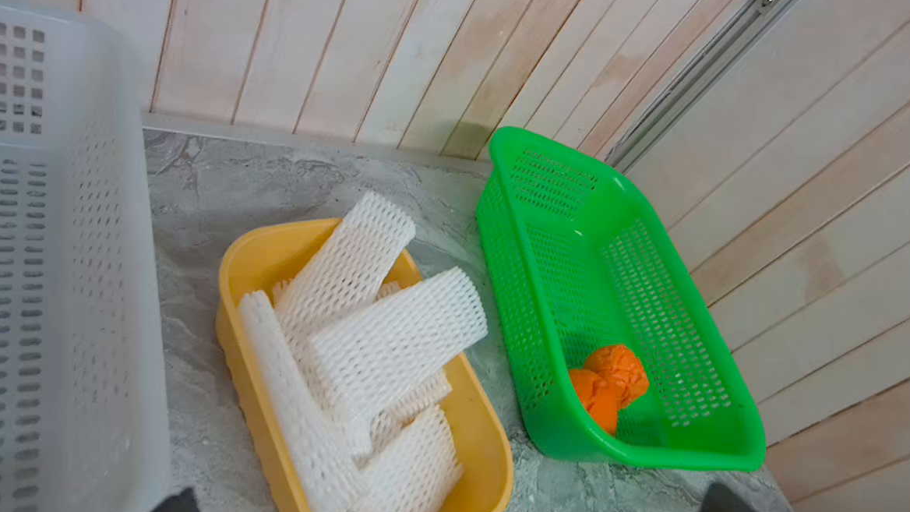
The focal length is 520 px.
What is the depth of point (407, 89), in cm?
61.7
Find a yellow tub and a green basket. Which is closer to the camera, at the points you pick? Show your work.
Yellow tub: pixel (269, 252), depth ≈ 40.2 cm
Green basket: pixel (592, 282), depth ≈ 66.7 cm
Comparison: 40.2 < 66.7
Closer: yellow tub
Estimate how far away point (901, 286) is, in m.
0.604
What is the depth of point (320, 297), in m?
0.387
